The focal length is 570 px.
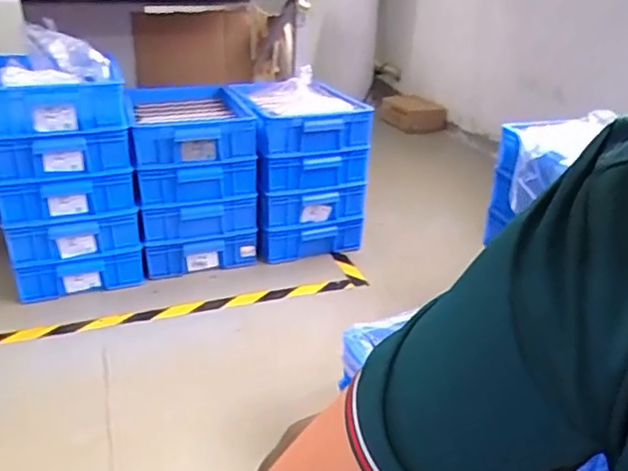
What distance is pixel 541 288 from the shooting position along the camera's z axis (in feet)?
0.762

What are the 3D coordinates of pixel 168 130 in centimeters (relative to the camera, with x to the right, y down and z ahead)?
(-32.9, -23.8, 129.4)

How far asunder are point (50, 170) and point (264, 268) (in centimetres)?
58.1

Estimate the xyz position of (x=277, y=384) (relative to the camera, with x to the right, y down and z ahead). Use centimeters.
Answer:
(-7.6, 30.8, 118.5)

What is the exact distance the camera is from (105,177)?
1285 mm

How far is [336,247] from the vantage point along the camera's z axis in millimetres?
1607

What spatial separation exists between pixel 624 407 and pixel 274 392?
0.994 metres

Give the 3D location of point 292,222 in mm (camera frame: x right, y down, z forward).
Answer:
(-58, -36, 1515)

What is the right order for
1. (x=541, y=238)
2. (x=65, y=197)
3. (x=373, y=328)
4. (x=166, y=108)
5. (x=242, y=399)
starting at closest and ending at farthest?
(x=541, y=238)
(x=373, y=328)
(x=242, y=399)
(x=65, y=197)
(x=166, y=108)

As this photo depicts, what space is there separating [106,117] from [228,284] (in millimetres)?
505

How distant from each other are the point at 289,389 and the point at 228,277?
1.405ft

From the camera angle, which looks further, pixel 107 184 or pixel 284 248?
pixel 284 248

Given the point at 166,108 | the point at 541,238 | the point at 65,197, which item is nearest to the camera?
the point at 541,238

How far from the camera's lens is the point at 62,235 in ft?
4.258

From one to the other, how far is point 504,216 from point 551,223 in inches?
46.17

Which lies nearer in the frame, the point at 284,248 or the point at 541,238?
the point at 541,238

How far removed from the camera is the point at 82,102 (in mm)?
1187

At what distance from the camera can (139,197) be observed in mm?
1347

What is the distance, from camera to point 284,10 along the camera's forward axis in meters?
1.868

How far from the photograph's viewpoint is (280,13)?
1912mm

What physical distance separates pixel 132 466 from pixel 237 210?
69.1 centimetres

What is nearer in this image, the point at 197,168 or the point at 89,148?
the point at 89,148

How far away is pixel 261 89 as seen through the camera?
1.650 metres
